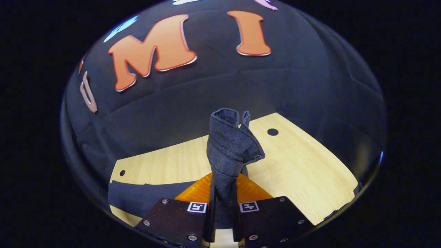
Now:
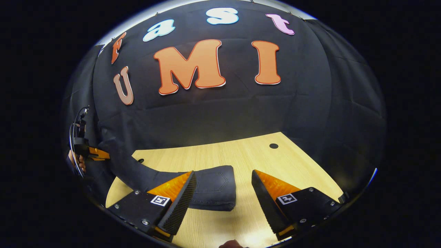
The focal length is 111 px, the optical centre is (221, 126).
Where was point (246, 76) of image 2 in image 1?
[225, 48]
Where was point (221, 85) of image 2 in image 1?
[191, 62]
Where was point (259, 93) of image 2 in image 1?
[245, 66]
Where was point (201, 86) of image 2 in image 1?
[163, 68]
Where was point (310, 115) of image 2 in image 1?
[307, 91]
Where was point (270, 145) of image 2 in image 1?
[268, 131]
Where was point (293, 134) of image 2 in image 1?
[291, 114]
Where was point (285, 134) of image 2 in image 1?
[283, 115]
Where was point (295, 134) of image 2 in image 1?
[293, 114]
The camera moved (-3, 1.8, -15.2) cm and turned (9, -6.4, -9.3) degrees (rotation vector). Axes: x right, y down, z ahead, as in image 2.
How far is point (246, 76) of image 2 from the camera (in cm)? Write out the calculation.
Same point in image 1: (225, 48)
Lens distortion: too large to triangulate
Depth by eye ≈ 49.1 cm
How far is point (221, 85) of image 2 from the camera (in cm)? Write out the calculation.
Same point in image 1: (191, 62)
Lens distortion: too large to triangulate
Depth by eye ≈ 51.2 cm
